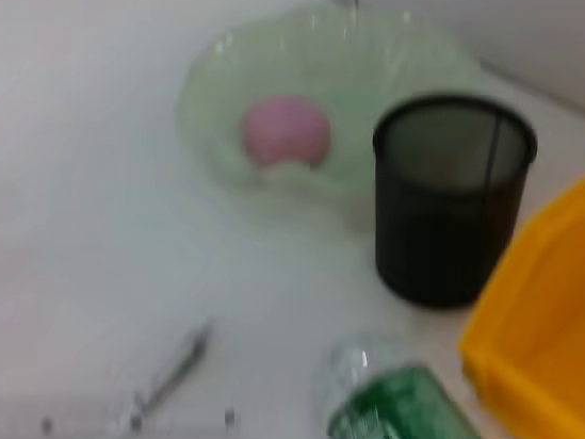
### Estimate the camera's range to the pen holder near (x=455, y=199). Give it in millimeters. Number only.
305

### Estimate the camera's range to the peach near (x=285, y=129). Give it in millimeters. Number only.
441

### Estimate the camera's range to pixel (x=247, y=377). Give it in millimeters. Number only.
359

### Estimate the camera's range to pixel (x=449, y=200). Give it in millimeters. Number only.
307

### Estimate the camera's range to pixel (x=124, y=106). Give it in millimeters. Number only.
555

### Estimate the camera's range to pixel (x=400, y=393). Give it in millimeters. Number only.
279

